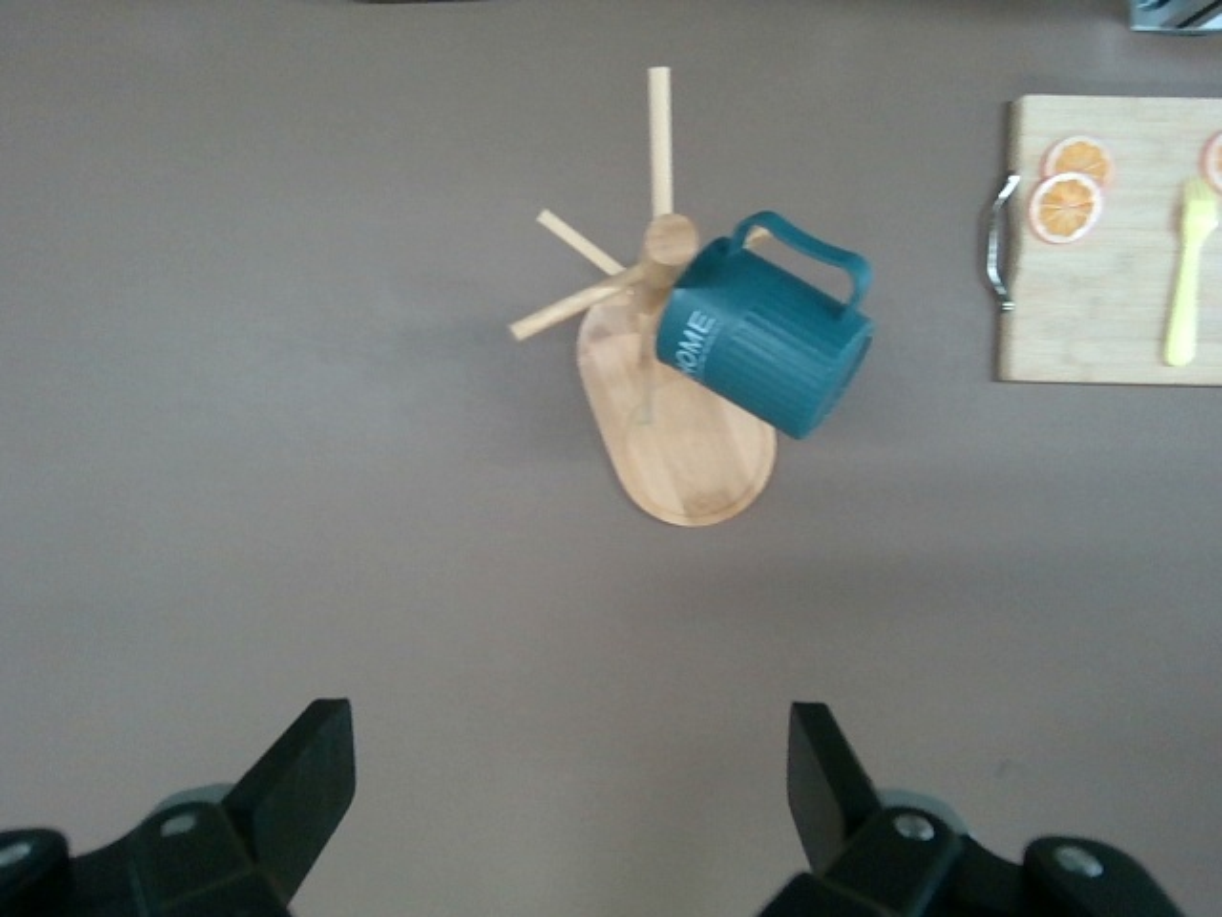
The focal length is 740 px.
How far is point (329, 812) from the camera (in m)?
0.14
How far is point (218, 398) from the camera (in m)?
0.62
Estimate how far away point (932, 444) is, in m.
0.65
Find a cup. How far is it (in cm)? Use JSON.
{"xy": [749, 329], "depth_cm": 38.4}
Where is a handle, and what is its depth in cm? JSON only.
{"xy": [1012, 180], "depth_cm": 62.3}
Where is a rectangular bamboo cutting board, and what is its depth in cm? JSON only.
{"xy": [1089, 316], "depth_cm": 62.8}
